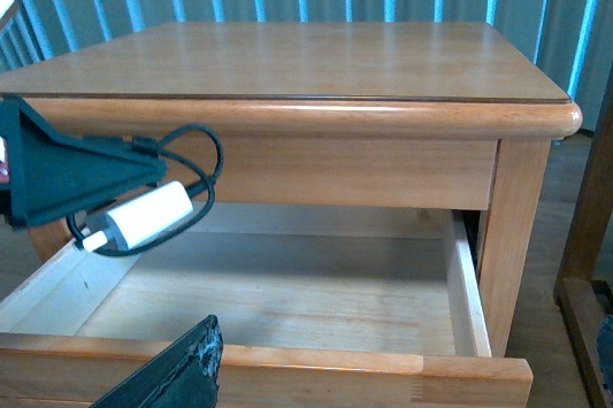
Input: What width must the gripper clear to close on the white charger at (129, 224)?
Output: 2 cm
Input: Find the depth of the drawer at (361, 379).
Output: 24 cm
Input: depth from camera for the white charger at (129, 224)
Output: 21 cm
